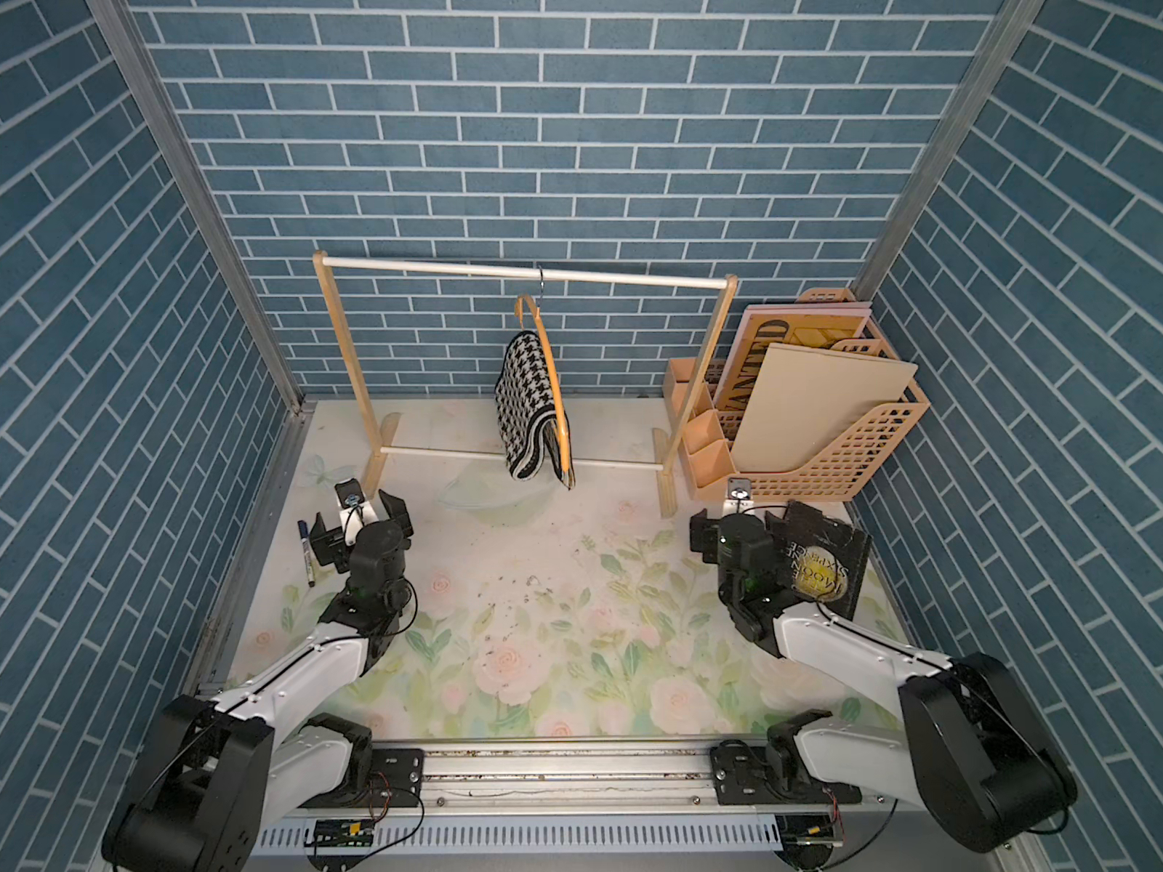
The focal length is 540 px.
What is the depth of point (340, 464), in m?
1.106
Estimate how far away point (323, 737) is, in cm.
62.9
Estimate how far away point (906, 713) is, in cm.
45.3
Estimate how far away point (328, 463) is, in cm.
110.9
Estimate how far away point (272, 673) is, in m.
0.510
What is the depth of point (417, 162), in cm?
86.9
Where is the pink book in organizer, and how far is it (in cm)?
(761, 326), 97.3 cm
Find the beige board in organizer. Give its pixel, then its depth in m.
(807, 392), 0.928 m
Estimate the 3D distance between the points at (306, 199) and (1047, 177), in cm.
107.7
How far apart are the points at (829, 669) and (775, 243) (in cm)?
74.8
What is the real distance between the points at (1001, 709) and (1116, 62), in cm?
73.8
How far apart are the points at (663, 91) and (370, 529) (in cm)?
75.1
